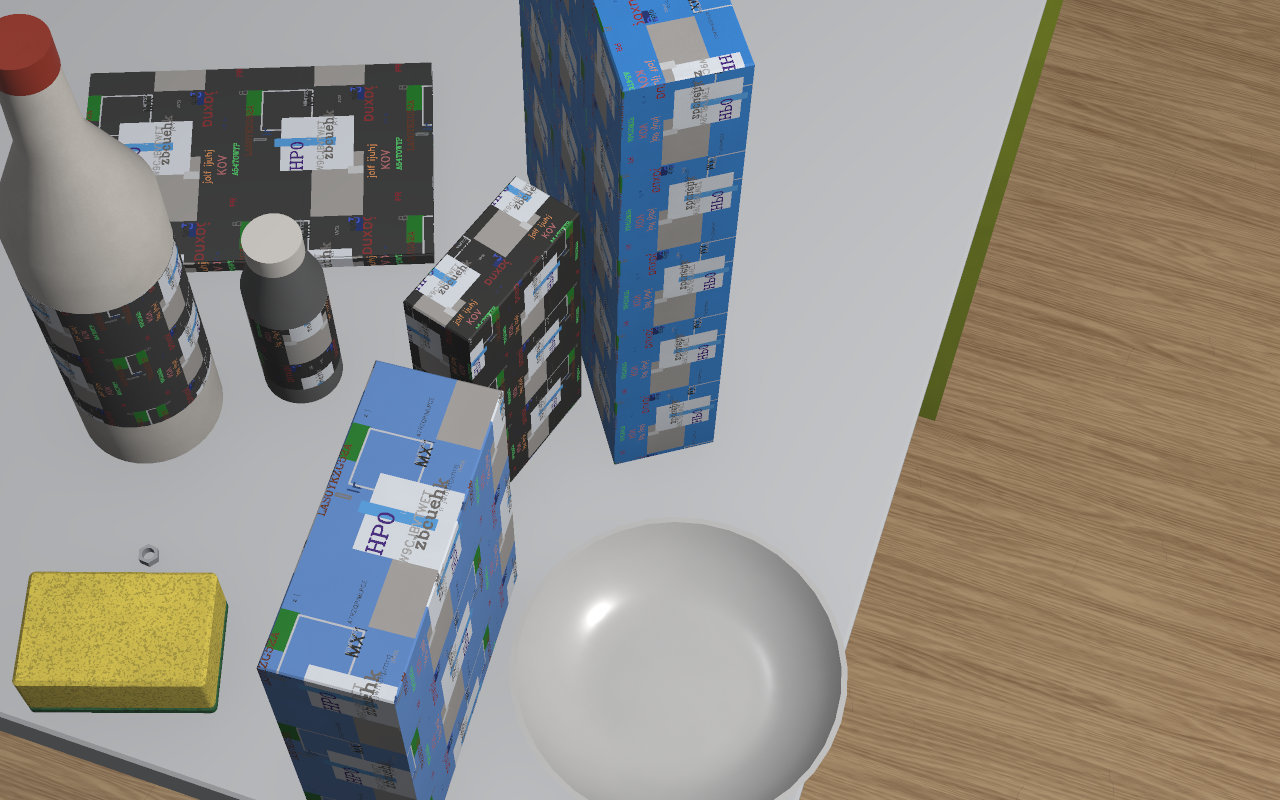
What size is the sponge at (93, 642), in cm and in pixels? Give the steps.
Real size ≈ 9.8 cm
Opposite edges: (18, 642), (224, 642)
Apparent size = 224 − 18 = 206 px
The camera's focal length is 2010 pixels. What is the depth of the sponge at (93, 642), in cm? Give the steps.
Depth = focal length × real size / apparent size = 2010 × 9.8 / 206 = 95.6 cm
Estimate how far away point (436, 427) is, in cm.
86.5
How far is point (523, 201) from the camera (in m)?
0.950
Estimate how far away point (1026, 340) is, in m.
1.987
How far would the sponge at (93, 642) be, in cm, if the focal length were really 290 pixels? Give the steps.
Depth = focal length × real size / apparent size = 290 × 9.8 / 206 = 13.8 cm
